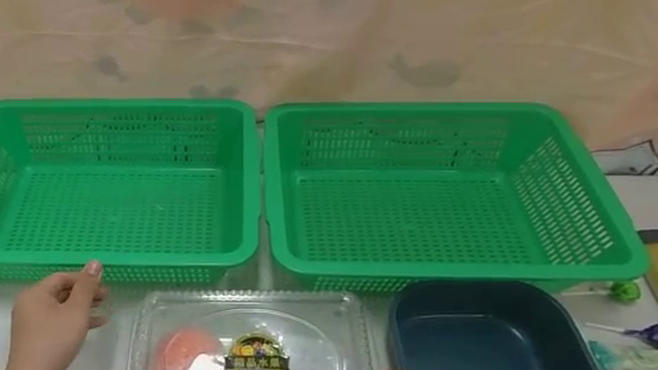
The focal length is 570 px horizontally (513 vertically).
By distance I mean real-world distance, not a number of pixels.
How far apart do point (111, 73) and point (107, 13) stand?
3.77 inches

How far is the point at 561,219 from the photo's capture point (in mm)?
697

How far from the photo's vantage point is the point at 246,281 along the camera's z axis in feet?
2.12

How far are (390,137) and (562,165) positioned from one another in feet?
0.61

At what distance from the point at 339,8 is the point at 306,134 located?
0.20 metres

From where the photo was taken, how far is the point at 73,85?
2.147ft

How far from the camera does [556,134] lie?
0.72 metres

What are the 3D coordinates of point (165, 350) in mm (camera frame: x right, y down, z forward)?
(-145, 165, 497)

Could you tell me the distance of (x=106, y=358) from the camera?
548mm

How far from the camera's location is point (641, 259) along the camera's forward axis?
600 millimetres

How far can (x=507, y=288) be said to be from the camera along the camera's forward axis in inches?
26.35

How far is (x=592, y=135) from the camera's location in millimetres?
787

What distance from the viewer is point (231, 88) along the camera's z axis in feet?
2.23

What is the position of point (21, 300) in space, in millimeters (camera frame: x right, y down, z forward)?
(-266, 113, 459)

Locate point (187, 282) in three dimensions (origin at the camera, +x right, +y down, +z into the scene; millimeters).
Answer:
(-156, 120, 621)
